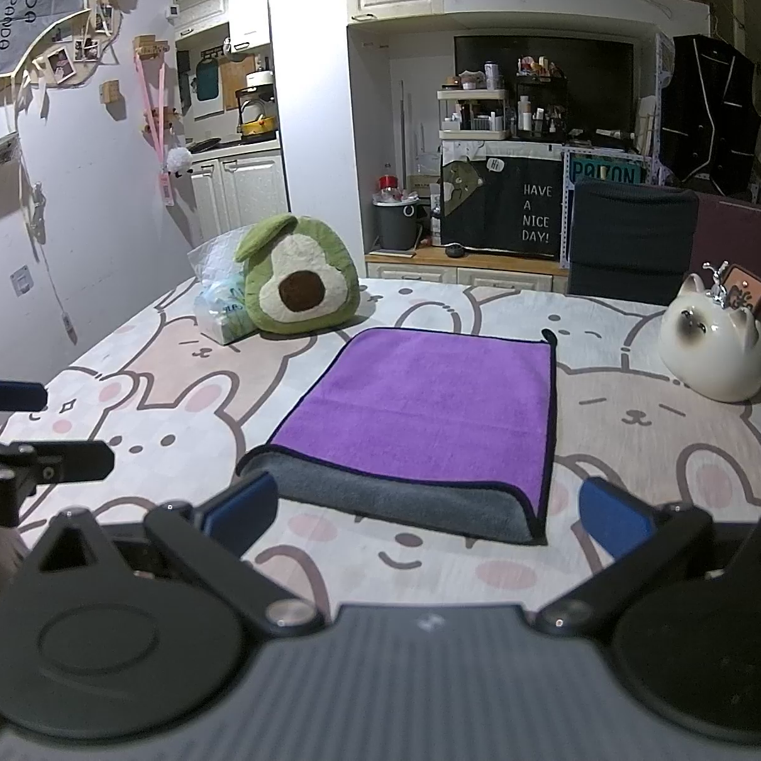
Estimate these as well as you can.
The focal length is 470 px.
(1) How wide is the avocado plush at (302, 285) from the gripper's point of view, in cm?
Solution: 16.6
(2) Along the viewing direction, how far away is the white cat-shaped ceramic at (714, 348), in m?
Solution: 0.490
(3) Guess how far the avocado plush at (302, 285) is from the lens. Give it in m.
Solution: 0.659
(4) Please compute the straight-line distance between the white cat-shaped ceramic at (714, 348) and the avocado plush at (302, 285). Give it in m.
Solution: 0.564
